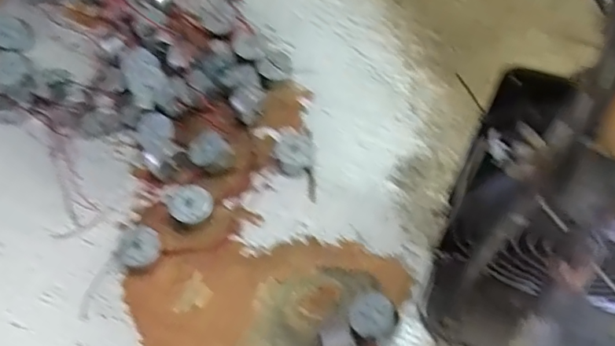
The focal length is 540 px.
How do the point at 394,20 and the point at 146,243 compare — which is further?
the point at 394,20

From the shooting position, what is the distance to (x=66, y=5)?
1.358ft

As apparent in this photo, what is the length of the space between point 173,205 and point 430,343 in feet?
0.534

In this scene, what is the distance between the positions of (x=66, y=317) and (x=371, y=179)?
0.626 ft

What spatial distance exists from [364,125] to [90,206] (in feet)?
0.588

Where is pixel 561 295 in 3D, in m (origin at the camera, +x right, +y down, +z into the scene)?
(0.080, 0.038, 0.170)

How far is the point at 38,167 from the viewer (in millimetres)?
340

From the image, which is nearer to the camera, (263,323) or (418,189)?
(263,323)

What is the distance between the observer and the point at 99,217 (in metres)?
0.322

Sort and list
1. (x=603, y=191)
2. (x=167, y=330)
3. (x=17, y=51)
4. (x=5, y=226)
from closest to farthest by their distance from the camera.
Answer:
(x=603, y=191), (x=167, y=330), (x=5, y=226), (x=17, y=51)

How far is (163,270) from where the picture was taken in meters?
0.302

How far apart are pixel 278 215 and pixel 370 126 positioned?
8.8 centimetres

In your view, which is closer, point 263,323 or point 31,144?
point 263,323

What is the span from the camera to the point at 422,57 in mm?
386

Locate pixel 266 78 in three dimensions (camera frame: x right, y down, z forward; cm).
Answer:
(-2.7, -6.4, 36.5)

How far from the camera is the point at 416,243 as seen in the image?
313 mm

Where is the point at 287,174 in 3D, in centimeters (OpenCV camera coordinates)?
(-1.2, 0.1, 33.6)

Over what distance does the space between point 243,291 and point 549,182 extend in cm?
18.8

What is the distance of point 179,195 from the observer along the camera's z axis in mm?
316

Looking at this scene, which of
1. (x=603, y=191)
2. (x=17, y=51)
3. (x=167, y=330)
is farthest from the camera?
(x=17, y=51)

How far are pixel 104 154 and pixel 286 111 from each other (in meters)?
0.121

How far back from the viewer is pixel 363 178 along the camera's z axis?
0.336m

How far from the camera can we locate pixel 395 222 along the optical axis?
32.1 centimetres
